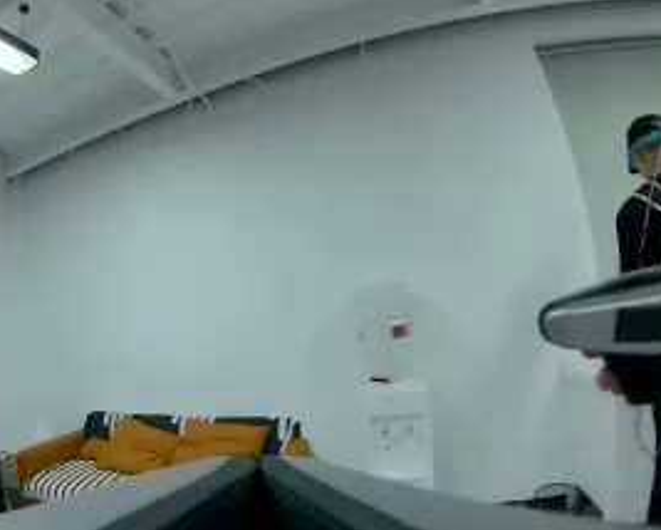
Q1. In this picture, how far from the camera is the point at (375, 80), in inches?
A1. Approximately 84.5 in

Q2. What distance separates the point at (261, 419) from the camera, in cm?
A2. Approximately 209.6 cm

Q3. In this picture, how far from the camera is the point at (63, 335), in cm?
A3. Approximately 247.8 cm

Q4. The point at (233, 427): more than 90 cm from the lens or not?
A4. Yes

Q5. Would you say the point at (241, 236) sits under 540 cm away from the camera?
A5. Yes

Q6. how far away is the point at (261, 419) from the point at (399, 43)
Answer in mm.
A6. Approximately 2427 mm

